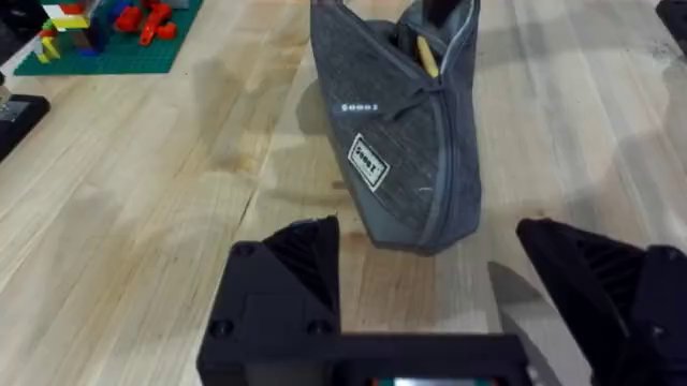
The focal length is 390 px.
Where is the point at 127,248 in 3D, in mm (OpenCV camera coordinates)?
(-146, 35, 267)

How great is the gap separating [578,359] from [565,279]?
8.2 cm

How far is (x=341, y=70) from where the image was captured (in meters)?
0.27

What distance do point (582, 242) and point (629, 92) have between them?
270 mm

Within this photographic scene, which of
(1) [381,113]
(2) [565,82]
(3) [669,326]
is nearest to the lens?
(3) [669,326]

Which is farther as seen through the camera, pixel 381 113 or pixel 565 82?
pixel 565 82

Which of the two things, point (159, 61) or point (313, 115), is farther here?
point (159, 61)

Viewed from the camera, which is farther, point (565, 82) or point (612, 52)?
point (612, 52)

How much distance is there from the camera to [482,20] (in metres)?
0.44

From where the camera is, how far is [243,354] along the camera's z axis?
0.11 m

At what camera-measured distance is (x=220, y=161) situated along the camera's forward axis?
31.5cm

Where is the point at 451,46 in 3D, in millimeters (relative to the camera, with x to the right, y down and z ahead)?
(71, -96, 250)

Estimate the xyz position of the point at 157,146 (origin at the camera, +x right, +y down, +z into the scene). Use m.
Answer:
(-0.154, -0.042, 0.328)

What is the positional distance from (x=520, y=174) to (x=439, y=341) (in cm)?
23.1

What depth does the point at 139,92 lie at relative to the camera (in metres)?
0.38

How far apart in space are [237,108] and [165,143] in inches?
2.72

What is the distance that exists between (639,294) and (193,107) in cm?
34.6

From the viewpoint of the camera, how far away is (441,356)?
0.324 ft

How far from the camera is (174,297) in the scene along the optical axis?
0.801ft

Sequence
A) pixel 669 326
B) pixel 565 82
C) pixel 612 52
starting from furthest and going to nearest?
pixel 612 52, pixel 565 82, pixel 669 326

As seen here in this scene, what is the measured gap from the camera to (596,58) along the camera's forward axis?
0.39 metres

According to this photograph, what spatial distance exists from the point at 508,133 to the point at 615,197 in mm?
91

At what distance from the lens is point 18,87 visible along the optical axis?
1.265 feet
